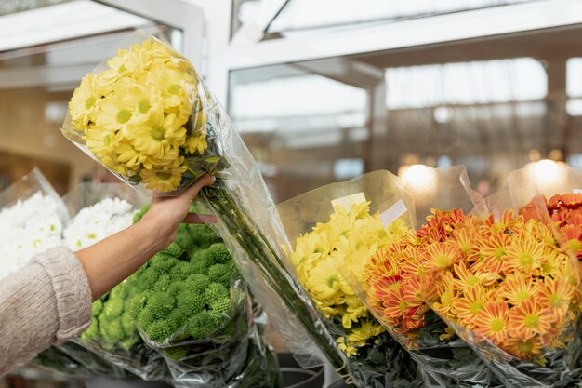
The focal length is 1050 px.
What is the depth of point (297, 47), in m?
1.901
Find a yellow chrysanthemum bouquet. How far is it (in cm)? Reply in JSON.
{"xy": [182, 147], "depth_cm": 140.3}
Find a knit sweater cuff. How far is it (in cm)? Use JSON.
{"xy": [68, 291], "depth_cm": 143.0}
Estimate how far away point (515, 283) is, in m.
1.196
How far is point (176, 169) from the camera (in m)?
1.409
